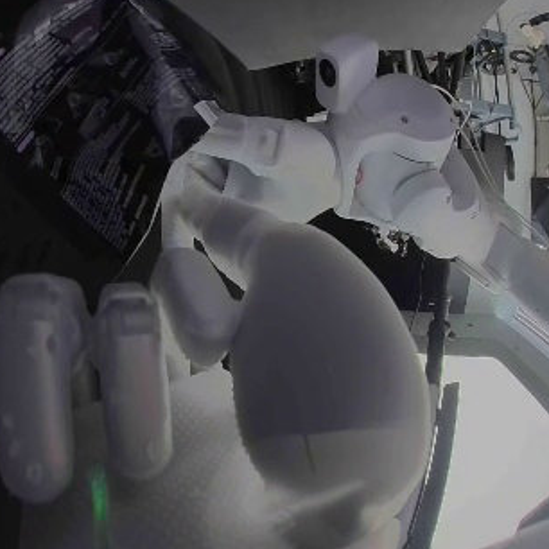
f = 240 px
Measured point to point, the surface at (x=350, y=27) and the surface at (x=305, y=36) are 4.0 inches apart.
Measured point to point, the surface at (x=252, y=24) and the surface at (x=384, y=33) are 11.7 inches apart.
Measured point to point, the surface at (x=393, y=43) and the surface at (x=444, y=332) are 23.2 inches apart.
